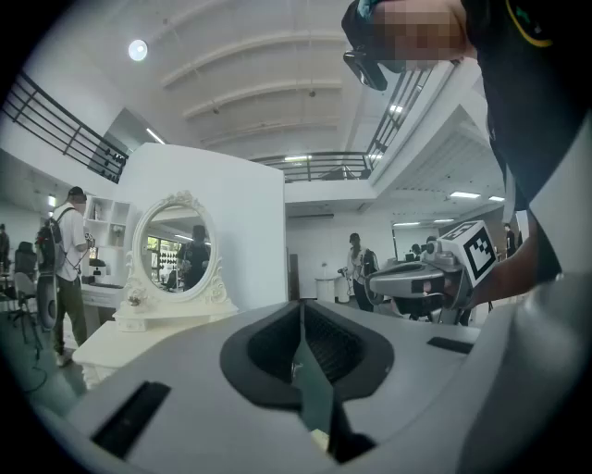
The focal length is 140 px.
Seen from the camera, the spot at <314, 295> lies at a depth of 3.7 m.
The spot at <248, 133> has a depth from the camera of 3.6 m.
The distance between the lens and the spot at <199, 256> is 0.9 m.
